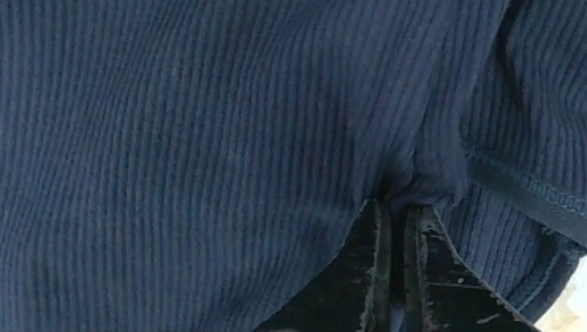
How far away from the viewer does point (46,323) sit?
Roughly 17.3 centimetres.
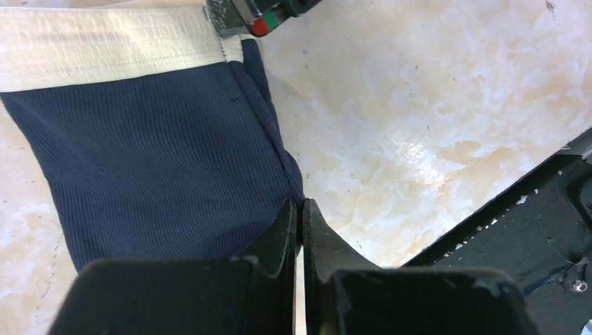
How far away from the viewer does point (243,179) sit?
Roughly 16.7 centimetres.
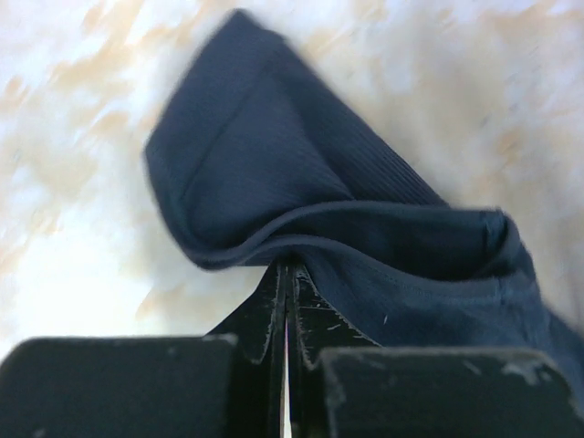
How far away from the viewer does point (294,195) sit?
Roughly 15.1 centimetres.
